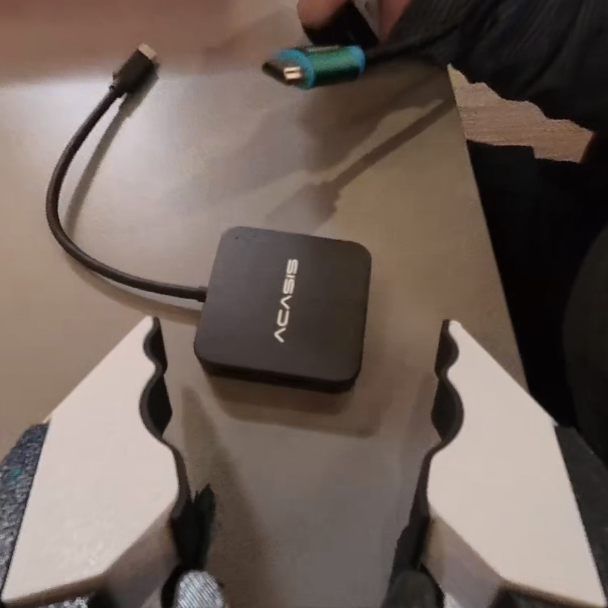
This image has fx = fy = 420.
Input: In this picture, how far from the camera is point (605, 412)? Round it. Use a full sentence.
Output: In this image, the depth of point (605, 412) is roughly 9 inches.
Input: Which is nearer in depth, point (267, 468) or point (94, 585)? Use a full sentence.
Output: Of point (267, 468) and point (94, 585), nearest the camera position is point (94, 585).
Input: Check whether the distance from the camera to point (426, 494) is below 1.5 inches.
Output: Nope
